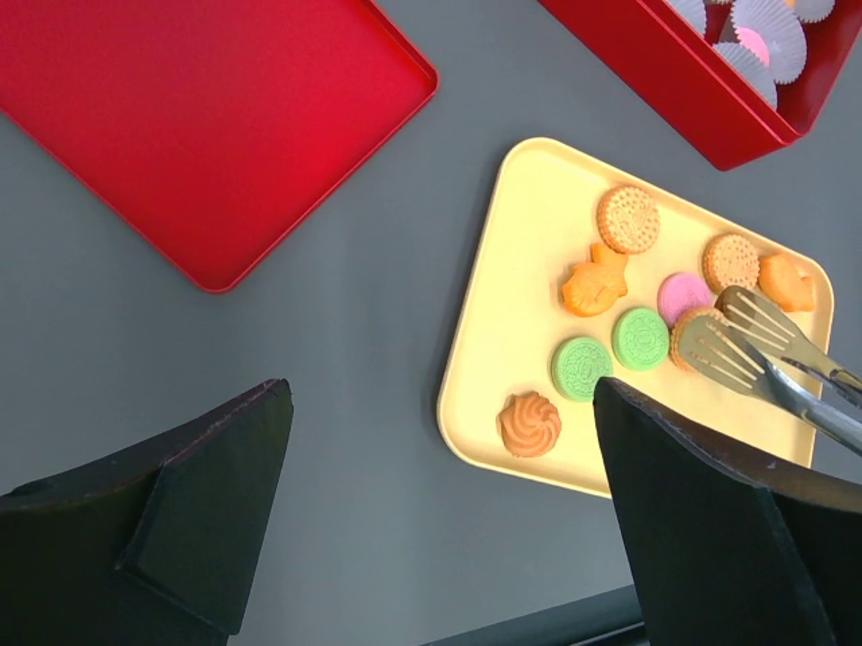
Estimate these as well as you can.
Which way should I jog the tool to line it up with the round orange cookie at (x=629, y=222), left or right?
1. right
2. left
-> 1
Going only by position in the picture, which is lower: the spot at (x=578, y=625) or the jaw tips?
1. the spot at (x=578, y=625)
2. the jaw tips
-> 1
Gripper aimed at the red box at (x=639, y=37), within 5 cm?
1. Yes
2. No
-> 2
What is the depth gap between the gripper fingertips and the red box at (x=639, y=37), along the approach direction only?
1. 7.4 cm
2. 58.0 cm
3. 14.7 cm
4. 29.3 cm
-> 4
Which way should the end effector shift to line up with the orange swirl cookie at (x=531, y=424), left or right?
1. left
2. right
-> 2
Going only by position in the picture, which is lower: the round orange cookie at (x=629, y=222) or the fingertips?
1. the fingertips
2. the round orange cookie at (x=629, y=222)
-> 1
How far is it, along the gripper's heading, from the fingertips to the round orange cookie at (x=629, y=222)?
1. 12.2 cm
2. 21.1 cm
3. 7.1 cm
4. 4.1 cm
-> 2
